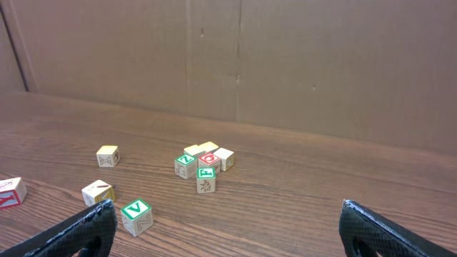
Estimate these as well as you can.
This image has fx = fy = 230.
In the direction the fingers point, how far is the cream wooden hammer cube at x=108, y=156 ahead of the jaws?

~297 millimeters

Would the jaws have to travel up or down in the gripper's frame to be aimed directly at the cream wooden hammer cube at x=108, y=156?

down

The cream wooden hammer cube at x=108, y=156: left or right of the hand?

left

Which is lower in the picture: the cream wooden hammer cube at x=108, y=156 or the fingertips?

the fingertips

